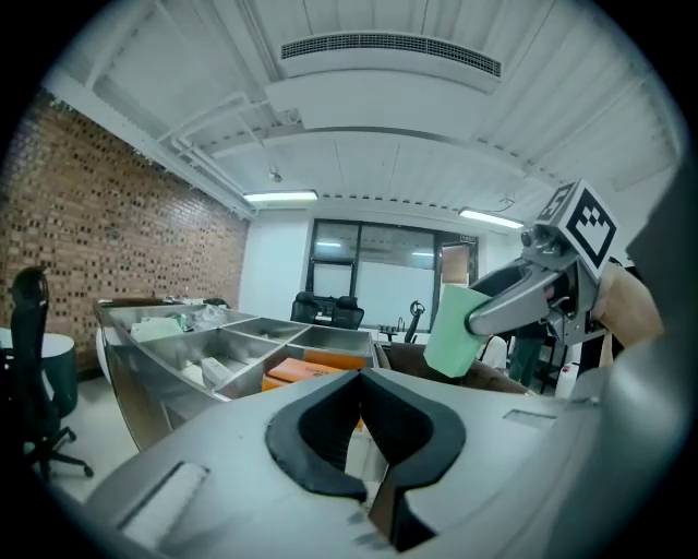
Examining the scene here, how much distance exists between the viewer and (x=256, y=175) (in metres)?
2.13

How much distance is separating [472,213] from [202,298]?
4.23 m

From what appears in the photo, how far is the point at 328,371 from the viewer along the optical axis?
0.25m

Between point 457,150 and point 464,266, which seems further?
point 464,266

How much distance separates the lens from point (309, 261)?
3.15 m

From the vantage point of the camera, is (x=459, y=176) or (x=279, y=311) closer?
(x=459, y=176)

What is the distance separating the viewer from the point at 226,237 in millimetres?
2508

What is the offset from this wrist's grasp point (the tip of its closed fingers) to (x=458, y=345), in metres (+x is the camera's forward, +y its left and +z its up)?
(0.027, -0.096, -0.010)

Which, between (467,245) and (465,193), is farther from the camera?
(467,245)

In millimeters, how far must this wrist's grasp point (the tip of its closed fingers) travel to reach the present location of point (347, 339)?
461

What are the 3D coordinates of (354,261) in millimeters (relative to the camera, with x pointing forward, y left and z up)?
(3133, -66, 366)

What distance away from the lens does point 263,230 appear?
9.937ft

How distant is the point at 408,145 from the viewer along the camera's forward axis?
1.48 metres

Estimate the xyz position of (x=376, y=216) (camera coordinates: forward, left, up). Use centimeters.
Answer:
(293.5, -47.1, 119.2)

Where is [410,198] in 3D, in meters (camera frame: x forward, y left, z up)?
(2.555, -1.009, 1.411)

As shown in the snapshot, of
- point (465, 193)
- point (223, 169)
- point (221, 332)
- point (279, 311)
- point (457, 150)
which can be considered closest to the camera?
point (221, 332)

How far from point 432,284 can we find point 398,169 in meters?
2.19

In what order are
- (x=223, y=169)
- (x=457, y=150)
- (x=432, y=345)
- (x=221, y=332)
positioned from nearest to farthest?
(x=432, y=345) < (x=221, y=332) < (x=457, y=150) < (x=223, y=169)

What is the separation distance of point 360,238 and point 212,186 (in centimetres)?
276.5

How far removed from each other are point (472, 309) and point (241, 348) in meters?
0.47

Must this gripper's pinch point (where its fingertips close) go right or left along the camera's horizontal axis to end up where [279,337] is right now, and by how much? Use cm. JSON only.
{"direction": "left", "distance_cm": 27.5}

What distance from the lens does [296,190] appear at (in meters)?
1.98

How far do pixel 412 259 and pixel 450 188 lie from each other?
1.47 m

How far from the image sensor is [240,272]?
9.796 ft

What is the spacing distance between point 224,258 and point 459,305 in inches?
133.87

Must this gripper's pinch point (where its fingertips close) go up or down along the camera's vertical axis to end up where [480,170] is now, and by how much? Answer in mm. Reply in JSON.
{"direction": "up", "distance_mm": 1450}

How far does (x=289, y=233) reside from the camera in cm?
296.2
